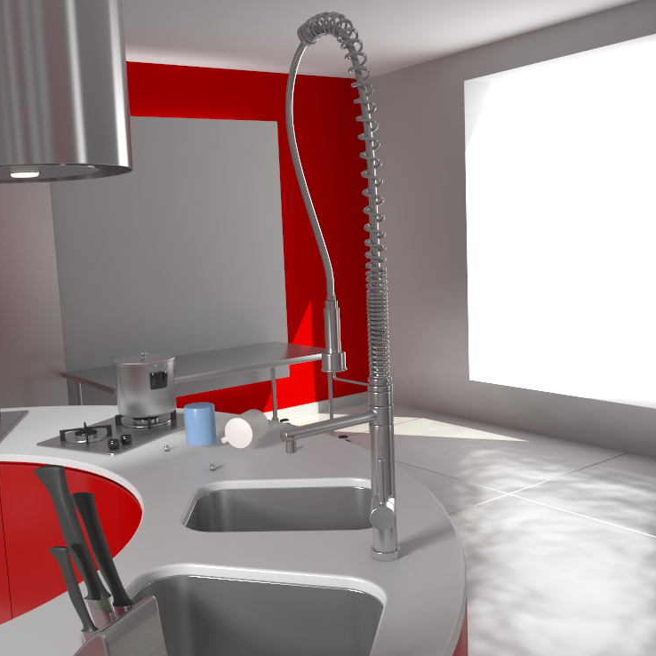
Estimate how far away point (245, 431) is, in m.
2.01
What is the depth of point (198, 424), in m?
2.06
